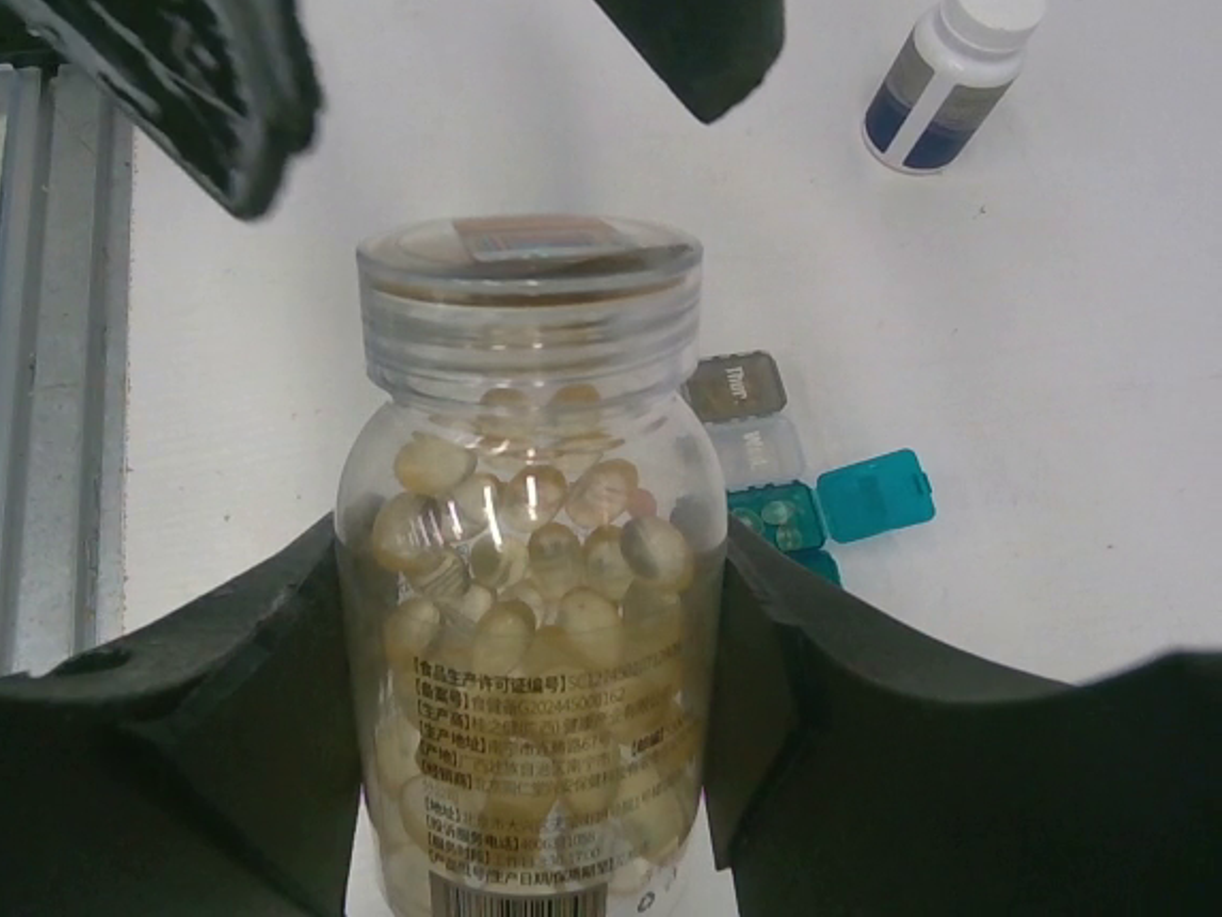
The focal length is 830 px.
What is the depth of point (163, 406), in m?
0.350
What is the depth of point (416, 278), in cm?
8.1
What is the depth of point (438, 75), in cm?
42.7
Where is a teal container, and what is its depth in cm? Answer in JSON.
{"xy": [875, 497], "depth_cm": 31.2}
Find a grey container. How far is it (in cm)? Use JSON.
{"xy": [736, 391], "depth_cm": 34.0}
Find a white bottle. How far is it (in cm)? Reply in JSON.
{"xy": [950, 69], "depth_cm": 36.0}
